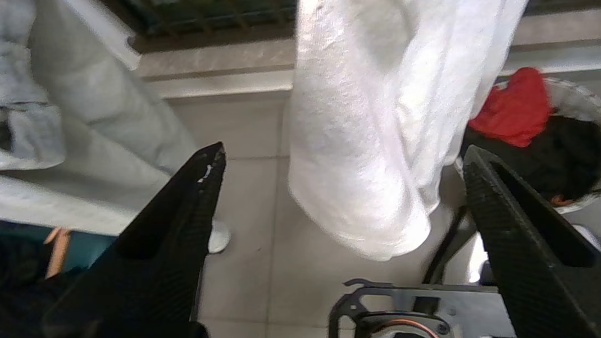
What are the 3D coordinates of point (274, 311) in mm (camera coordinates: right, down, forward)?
(-87, 476, 1215)

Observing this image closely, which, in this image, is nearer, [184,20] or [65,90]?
[65,90]

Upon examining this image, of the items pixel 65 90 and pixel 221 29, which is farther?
pixel 221 29

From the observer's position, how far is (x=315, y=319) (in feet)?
3.844

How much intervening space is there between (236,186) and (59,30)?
0.859m

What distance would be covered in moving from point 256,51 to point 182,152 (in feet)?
1.604

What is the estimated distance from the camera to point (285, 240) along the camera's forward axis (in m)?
1.268

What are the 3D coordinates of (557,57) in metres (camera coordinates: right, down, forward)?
(0.796, -0.346, 1.091)

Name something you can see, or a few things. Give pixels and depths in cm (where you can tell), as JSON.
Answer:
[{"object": "laundry basket", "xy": [584, 96]}, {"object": "red cloth", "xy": [514, 109], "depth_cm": 86.9}]

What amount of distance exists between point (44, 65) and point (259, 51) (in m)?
0.743

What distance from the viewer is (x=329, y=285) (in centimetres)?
118.9

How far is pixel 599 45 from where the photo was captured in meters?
1.015

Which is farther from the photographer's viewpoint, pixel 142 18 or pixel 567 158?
pixel 142 18

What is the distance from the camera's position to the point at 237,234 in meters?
1.323

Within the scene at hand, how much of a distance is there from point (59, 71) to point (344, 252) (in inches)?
36.08

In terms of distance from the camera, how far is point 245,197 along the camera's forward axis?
1.352 m

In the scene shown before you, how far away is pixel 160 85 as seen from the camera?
137.8 centimetres

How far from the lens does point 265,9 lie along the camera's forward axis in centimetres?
115.2
